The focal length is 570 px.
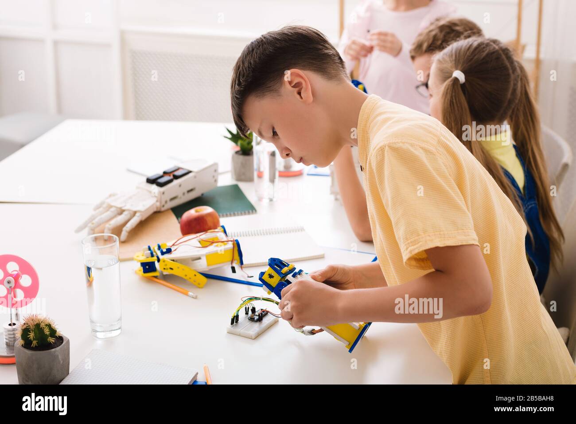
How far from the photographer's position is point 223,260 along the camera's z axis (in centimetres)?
115

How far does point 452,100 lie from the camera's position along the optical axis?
133 cm

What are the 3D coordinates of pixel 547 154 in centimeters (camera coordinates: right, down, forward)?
(84, -19, 183)

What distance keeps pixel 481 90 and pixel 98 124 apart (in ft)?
5.08

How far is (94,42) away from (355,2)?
1624 mm

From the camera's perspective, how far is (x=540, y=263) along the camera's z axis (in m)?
1.36

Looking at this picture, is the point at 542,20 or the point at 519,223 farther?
the point at 542,20

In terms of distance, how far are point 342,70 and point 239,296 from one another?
0.46 m

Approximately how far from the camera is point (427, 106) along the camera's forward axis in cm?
232

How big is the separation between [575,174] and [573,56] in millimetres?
589

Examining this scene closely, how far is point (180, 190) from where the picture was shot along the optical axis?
1.51 m

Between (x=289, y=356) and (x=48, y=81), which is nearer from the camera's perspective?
(x=289, y=356)

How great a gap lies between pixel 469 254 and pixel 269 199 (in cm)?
90

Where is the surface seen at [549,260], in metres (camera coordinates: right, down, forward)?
(0.63, 0.12, 1.37)

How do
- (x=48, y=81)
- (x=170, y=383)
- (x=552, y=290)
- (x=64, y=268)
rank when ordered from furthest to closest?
(x=48, y=81)
(x=552, y=290)
(x=64, y=268)
(x=170, y=383)

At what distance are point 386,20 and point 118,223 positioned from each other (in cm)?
164

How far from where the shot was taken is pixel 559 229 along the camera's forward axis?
1.41m

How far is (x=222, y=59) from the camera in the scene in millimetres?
3541

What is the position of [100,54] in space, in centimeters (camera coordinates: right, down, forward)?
(-117, -98, 354)

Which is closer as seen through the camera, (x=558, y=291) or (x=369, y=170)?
(x=369, y=170)

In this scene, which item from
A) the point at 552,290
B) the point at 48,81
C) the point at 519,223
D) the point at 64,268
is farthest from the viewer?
the point at 48,81

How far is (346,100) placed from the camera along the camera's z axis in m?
0.95

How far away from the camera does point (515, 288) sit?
3.11 feet
